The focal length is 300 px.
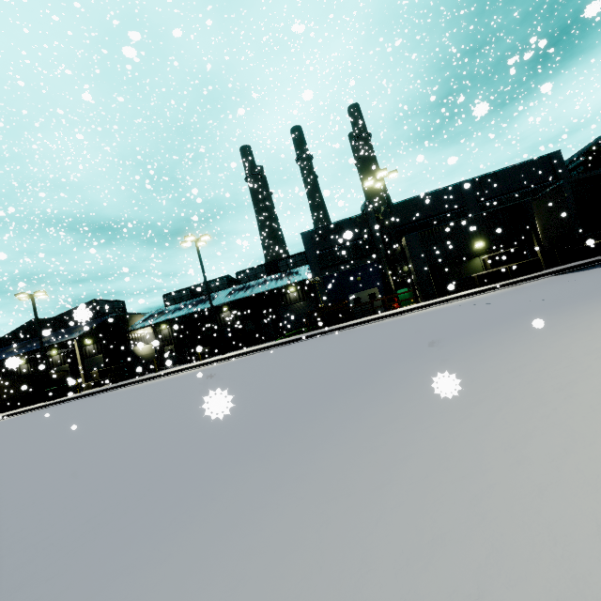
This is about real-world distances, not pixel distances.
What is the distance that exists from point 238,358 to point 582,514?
18330 mm

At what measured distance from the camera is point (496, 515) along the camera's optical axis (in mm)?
1140

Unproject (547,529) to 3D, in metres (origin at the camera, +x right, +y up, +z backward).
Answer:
(0.84, -0.78, -1.02)

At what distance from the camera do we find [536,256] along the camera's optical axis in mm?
20422

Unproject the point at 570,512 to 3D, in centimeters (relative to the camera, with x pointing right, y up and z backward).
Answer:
(96, -75, -106)

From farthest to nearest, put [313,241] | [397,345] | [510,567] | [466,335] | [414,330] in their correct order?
[313,241], [414,330], [397,345], [466,335], [510,567]

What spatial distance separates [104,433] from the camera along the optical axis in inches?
202

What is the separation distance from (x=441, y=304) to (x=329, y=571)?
17.4 m

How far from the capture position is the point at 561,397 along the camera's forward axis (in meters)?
1.96

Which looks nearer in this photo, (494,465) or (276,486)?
(494,465)

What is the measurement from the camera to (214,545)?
1403mm

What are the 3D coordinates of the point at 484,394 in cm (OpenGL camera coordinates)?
(144, -74, -235)

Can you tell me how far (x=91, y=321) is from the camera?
119 feet

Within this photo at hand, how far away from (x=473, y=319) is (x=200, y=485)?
6806 millimetres

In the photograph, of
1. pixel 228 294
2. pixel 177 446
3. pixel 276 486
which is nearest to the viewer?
pixel 276 486

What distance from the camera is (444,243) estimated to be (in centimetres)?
2147

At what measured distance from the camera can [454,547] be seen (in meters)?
1.05

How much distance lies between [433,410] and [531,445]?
31.6 inches

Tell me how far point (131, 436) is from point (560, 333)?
5718mm

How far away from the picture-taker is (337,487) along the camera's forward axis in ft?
5.26

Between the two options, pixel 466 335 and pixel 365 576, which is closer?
pixel 365 576

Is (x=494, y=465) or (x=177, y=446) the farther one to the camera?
(x=177, y=446)

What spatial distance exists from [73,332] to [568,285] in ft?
134
